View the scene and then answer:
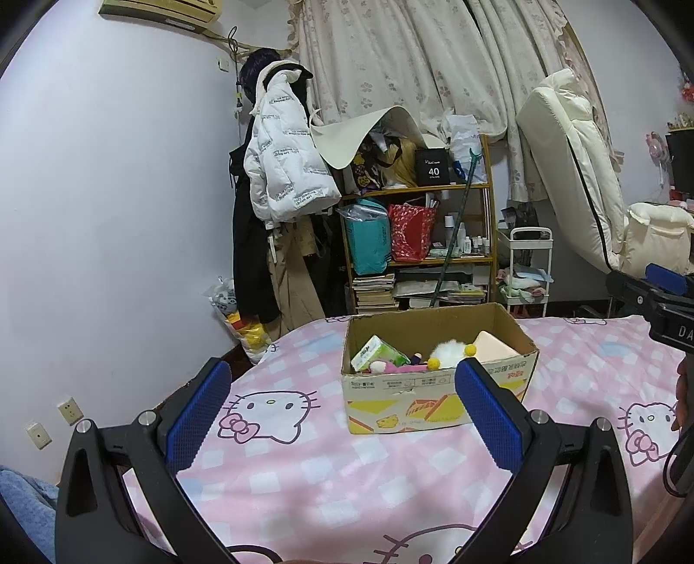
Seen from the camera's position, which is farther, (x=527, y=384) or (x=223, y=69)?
(x=223, y=69)

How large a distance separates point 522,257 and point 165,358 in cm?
168.9

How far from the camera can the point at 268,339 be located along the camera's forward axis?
4.001 ft

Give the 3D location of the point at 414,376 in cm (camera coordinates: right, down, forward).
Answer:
(7.5, 10.0, 26.8)

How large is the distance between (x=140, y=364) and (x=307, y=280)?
2.792ft

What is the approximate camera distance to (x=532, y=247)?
833mm

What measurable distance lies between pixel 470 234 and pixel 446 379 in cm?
116.8

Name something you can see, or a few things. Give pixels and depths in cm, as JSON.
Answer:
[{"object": "pink bed sheet", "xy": [304, 486], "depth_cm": 24.4}, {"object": "cardboard box", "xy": [433, 398], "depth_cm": 28.0}, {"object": "green tissue pack", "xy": [374, 351], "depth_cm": 34.2}]

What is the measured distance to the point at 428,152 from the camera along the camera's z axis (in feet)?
3.336

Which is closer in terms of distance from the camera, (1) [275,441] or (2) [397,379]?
(2) [397,379]

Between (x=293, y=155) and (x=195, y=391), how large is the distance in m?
0.955

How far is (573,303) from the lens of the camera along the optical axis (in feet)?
3.794

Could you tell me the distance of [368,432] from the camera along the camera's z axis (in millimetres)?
312

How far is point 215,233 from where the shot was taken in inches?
47.09

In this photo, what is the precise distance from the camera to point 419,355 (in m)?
0.396

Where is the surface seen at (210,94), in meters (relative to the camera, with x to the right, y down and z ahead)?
(-0.734, -1.035, 1.068)

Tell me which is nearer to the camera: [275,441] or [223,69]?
[275,441]

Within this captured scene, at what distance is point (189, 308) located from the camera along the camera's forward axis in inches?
42.11
